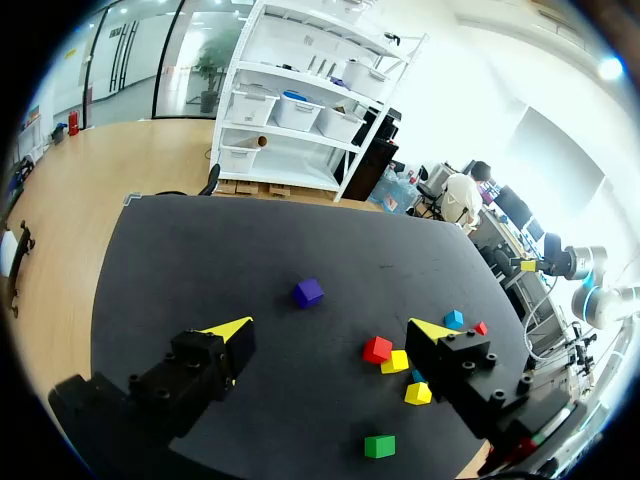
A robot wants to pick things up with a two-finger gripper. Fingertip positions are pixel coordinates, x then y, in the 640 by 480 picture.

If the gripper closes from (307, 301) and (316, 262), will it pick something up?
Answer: No

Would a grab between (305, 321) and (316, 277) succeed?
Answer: Yes

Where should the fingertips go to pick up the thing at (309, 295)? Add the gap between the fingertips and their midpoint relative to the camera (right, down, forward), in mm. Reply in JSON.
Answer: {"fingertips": [[299, 281], [314, 312]], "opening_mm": 55, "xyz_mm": [-35, 77, 307]}

